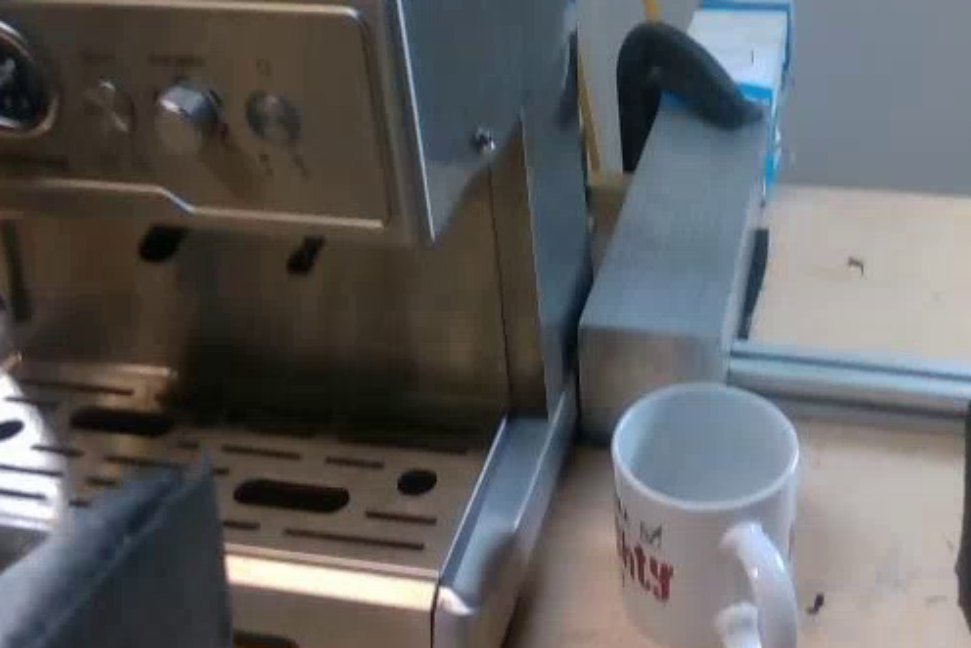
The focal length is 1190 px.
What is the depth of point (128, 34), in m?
0.405
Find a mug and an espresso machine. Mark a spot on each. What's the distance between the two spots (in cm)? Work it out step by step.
Mug: pixel (705, 455), depth ≈ 57.0 cm
Espresso machine: pixel (253, 132), depth ≈ 41.6 cm
Gap in the image plane ≈ 22.3 cm
Depth gap = 57.0 - 41.6 = 15.4 cm
Straight-line distance = √(gap in the image plane² + depth gap²) = √(22.3² + 15.4²) = 27.1 cm
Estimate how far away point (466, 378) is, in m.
0.605
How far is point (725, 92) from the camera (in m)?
0.823
